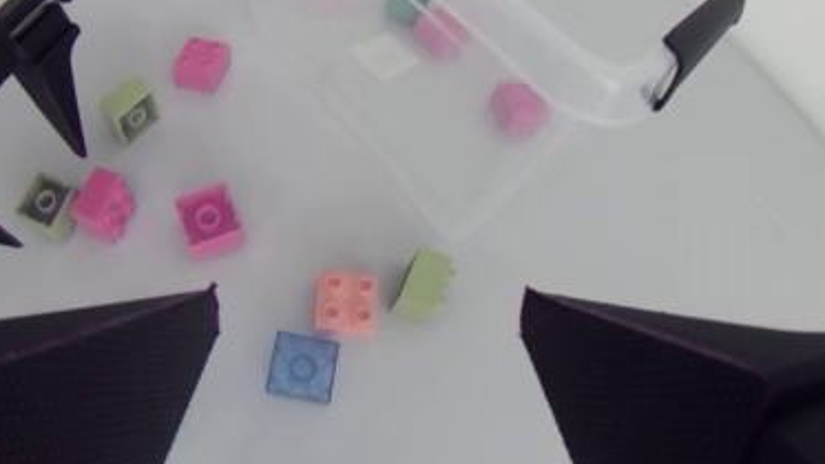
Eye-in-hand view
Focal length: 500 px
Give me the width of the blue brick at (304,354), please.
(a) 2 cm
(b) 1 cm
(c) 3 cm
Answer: c
